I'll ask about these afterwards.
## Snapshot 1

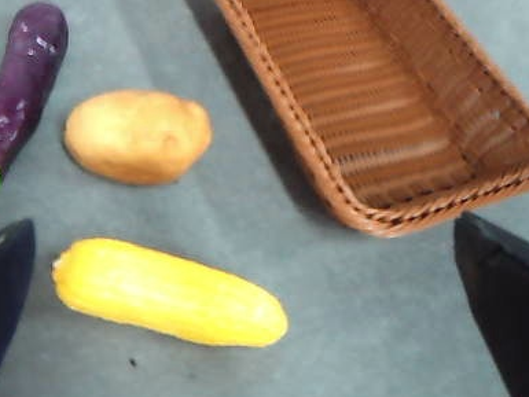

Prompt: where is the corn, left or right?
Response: left

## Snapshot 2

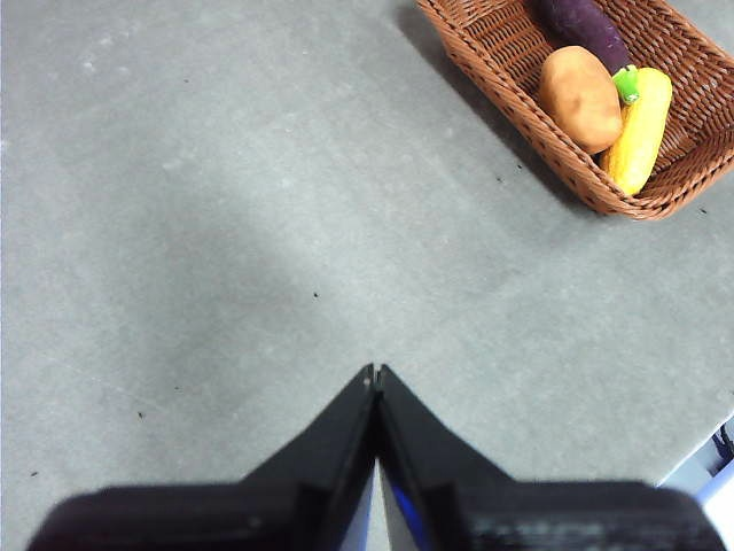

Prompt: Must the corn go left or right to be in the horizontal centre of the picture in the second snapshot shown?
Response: left

